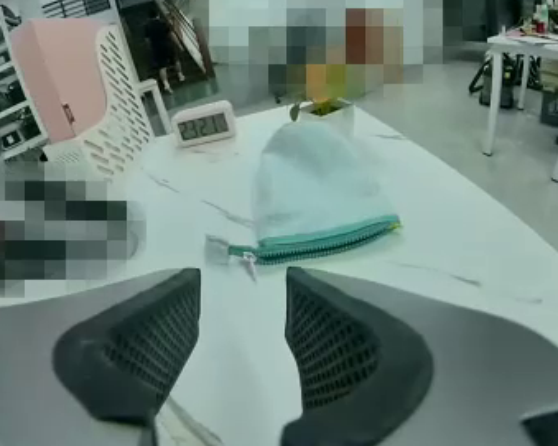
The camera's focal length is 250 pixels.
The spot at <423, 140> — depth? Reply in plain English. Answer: The depth is 67.1 inches.
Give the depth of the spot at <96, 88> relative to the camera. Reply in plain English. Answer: 12.7 inches from the camera.
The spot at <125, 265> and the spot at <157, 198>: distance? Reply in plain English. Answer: I'd say 5.3 inches.
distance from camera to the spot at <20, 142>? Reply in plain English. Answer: Approximately 68.0 inches.
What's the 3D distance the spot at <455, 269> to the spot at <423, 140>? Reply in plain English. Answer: ~74.2 inches
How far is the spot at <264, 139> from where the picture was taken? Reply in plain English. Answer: 18.2 inches, roughly.
